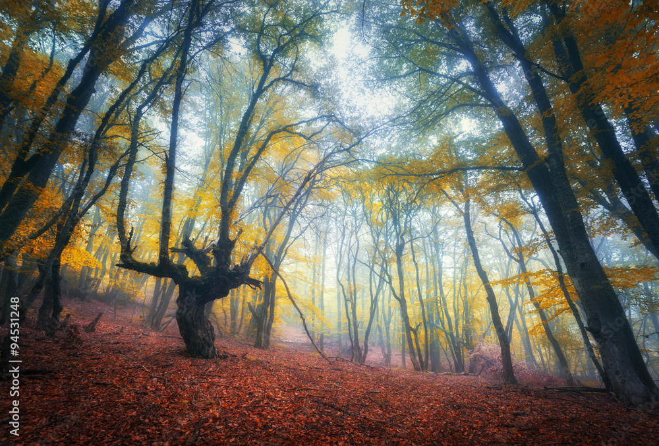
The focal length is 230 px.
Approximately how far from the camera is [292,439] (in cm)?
287

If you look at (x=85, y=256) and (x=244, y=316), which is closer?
(x=85, y=256)

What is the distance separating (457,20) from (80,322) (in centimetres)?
1875

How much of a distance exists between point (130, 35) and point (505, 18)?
11.9 meters

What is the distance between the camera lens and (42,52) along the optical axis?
1027 cm

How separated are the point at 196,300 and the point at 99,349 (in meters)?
2.36

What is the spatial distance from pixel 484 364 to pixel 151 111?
21.0 metres

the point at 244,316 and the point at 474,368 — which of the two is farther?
the point at 244,316

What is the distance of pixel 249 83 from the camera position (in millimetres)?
11867

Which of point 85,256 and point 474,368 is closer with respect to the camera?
point 85,256

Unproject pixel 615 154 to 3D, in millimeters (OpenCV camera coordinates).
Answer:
(7071, -1704, 5715)

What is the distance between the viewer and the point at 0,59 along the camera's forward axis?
21.2ft

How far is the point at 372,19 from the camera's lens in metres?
8.54

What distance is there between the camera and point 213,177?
1225 cm

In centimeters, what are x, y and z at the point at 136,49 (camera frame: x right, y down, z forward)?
(-533, -479, 639)

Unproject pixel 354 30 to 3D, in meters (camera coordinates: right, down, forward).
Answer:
(0.97, -7.36, 8.81)

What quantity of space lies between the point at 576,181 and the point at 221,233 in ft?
43.4

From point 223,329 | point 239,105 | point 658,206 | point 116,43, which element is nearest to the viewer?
point 116,43

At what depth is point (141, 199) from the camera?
79.4 feet

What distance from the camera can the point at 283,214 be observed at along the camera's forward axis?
249 inches

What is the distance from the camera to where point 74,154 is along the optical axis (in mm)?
6961

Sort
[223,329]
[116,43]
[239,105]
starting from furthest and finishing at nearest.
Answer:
[223,329], [239,105], [116,43]

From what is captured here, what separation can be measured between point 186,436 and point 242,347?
333 inches
